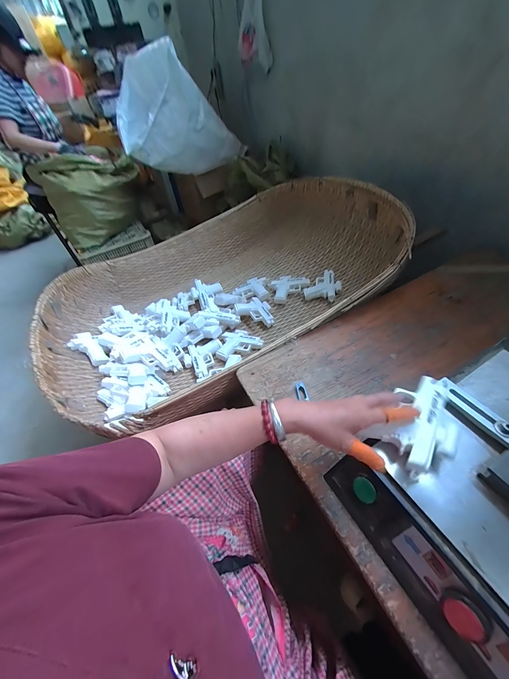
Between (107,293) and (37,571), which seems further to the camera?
(107,293)

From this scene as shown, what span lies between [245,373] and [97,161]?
1456 mm

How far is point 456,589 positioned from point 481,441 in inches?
7.15

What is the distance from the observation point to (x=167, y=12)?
130.7cm

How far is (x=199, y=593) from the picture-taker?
0.238 metres

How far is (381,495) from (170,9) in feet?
7.188

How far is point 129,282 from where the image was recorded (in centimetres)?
105.8

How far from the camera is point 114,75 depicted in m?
1.506

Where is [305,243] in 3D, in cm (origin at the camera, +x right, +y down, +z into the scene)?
(21.8, -40.9, 111.7)

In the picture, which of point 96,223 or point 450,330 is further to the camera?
point 96,223

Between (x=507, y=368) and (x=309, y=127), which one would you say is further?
(x=309, y=127)

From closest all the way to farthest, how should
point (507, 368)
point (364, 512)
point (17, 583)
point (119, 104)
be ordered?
point (17, 583) < point (364, 512) < point (507, 368) < point (119, 104)

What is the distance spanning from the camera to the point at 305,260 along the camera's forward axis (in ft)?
3.528

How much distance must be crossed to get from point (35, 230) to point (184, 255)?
1841 mm

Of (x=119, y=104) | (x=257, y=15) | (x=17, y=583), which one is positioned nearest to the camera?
(x=17, y=583)

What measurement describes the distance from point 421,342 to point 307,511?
22.73 inches

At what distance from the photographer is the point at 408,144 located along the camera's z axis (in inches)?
38.27

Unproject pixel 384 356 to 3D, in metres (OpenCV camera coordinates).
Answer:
(0.295, 0.039, 0.596)

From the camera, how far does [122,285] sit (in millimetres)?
1047

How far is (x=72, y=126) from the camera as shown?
180.7cm

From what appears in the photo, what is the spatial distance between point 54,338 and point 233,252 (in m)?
0.766

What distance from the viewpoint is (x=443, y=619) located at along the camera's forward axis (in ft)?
1.012

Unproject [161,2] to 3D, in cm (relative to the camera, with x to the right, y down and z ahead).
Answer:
(-44.0, -158.7, 123.5)
